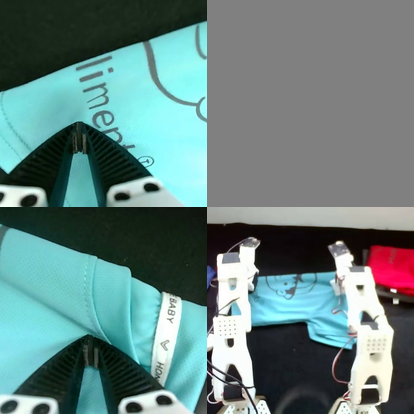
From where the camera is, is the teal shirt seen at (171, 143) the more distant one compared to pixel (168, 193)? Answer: Yep
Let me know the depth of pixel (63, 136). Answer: 111 mm
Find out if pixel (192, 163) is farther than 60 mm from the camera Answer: Yep
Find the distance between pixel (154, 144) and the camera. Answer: 135 mm
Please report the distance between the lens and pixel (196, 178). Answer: 141 mm
